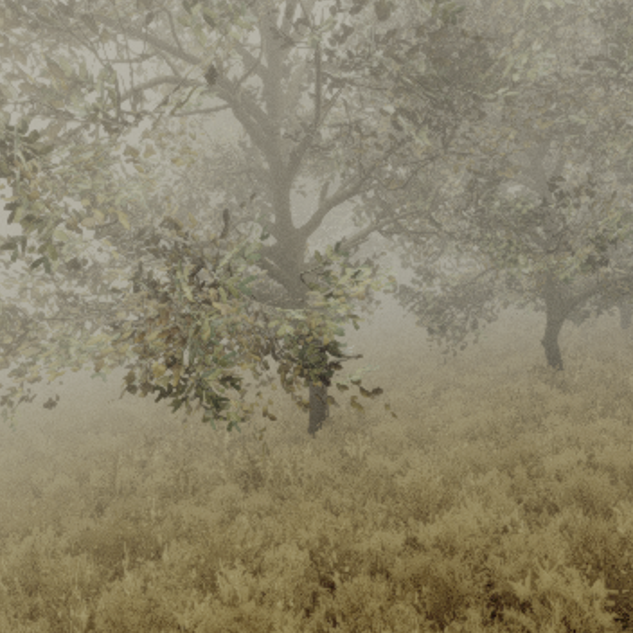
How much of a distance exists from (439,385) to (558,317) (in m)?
3.26

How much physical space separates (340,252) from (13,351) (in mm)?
6836

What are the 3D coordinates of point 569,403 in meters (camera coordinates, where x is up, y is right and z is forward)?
(-1.49, 4.31, 10.45)

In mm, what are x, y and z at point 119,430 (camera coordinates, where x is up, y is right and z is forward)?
(-2728, -4763, 13566)

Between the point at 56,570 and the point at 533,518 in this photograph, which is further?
the point at 533,518

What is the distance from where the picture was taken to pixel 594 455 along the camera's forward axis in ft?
27.2

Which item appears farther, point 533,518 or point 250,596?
point 533,518

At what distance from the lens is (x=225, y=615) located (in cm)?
469

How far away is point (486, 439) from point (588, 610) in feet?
15.5

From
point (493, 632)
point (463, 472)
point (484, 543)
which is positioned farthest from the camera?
point (463, 472)

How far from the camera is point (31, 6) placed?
641 centimetres

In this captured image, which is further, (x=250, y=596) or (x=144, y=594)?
(x=144, y=594)

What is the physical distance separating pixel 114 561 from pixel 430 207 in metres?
10.2

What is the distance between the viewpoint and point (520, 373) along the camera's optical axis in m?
15.6

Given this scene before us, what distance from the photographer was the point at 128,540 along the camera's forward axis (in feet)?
21.1

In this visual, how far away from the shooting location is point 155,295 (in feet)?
23.9

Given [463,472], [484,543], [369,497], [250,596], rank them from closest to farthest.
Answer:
1. [250,596]
2. [484,543]
3. [369,497]
4. [463,472]

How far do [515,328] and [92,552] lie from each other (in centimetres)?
2177

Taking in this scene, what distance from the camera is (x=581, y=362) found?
14377 millimetres

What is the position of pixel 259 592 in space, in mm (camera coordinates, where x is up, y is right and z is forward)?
(-2533, -545, 5389)

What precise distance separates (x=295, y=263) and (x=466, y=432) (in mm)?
4341

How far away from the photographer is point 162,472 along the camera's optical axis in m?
8.80

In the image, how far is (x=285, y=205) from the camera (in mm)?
11157
